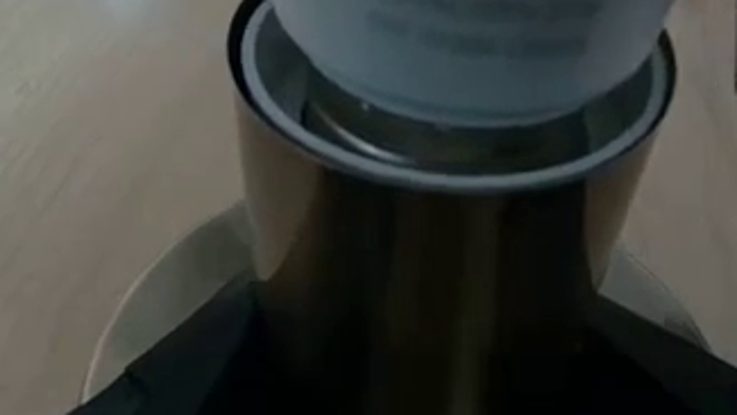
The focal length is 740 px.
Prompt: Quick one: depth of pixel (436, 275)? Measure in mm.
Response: 67 millimetres

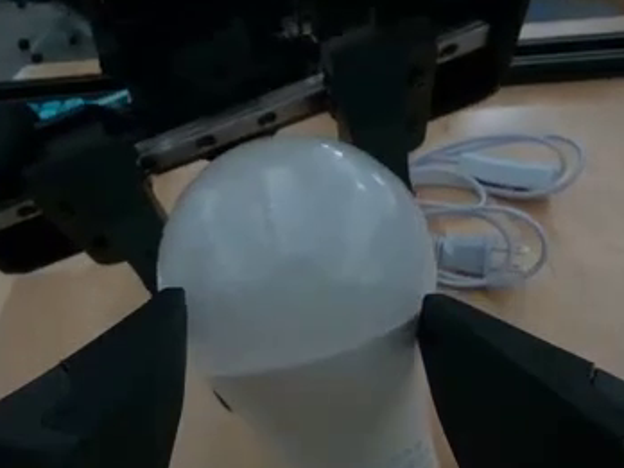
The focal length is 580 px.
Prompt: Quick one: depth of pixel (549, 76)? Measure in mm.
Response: 546 millimetres

